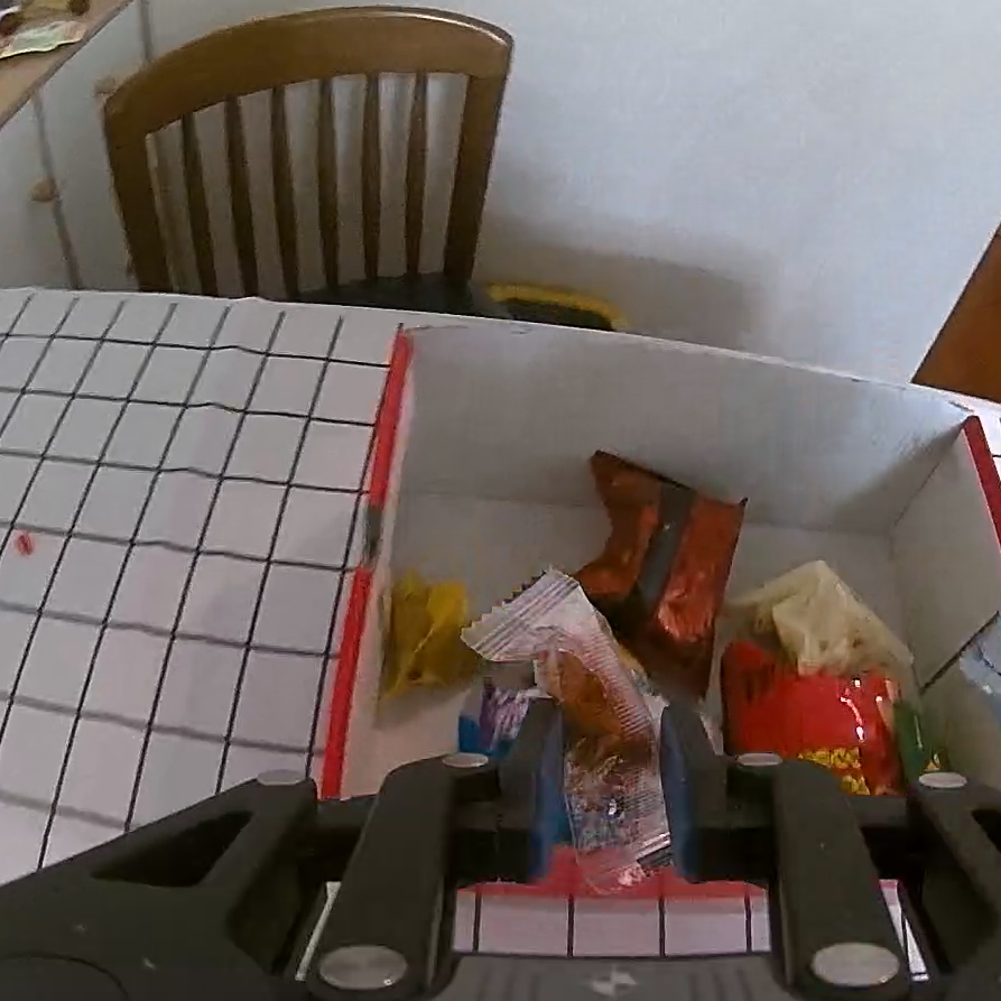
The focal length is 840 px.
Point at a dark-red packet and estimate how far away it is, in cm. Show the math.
Pixel: (670, 558)
Opposite edges: (590, 560), (725, 590)
Size in pixels = sqrt((725 - 590)**2 + (590 - 560)**2) = 138 px
Physical size ~ 6.3 cm
Depth = focal length * physical size / size in pixels = 840 * 6.3 / 138 = 38.3 cm
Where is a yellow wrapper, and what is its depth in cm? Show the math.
Pixel: (424, 631)
Opposite edges: (431, 581), (431, 691)
Size in pixels = 691 - 581 = 110 px
Physical size ~ 4.8 cm
Depth = focal length * physical size / size in pixels = 840 * 4.8 / 110 = 36.7 cm
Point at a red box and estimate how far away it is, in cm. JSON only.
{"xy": [362, 626], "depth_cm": 26.7}
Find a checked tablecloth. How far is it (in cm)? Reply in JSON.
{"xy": [3, 558], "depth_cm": 35.0}
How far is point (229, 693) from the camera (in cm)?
34.2
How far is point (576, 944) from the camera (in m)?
0.310
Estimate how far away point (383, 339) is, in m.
0.489
